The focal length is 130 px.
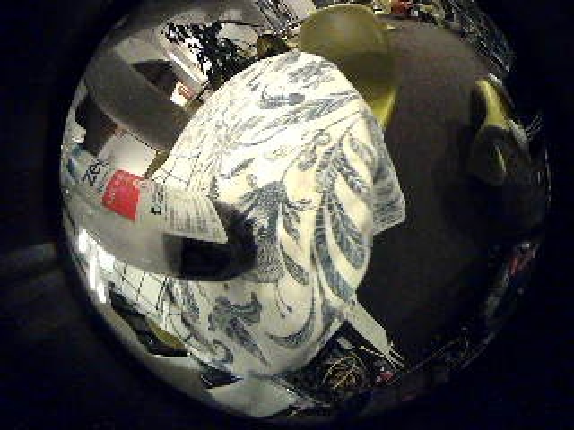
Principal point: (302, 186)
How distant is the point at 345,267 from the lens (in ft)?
0.233

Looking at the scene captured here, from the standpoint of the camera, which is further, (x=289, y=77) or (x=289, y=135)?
(x=289, y=77)

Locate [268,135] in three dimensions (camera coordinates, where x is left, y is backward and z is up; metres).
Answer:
(0.043, -0.149, 0.051)

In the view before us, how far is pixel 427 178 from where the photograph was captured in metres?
0.698

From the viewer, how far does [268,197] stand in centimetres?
11.4

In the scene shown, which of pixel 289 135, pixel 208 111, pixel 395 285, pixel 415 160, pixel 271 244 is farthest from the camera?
pixel 415 160

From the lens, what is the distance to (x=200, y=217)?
0.067m

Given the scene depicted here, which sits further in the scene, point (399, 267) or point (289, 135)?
point (399, 267)

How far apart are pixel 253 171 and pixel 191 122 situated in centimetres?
69.4

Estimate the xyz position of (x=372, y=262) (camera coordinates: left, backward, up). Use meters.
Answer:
(-0.393, -0.667, -0.486)

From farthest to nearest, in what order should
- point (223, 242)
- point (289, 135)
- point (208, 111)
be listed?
point (208, 111), point (289, 135), point (223, 242)

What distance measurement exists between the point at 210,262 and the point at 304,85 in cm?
21.4

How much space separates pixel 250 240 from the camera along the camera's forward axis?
10.0 centimetres

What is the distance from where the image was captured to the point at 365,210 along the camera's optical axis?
81 millimetres

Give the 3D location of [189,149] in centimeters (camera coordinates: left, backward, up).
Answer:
(33.5, -30.9, 8.7)

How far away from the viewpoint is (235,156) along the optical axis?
164 millimetres

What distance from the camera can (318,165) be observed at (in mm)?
105

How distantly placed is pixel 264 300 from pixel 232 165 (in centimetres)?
15.0

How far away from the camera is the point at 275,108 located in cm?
16.8

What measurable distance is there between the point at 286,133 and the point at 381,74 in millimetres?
599

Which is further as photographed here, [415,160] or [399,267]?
[415,160]

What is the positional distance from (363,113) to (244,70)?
551 mm

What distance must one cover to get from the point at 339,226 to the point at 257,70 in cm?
44.8
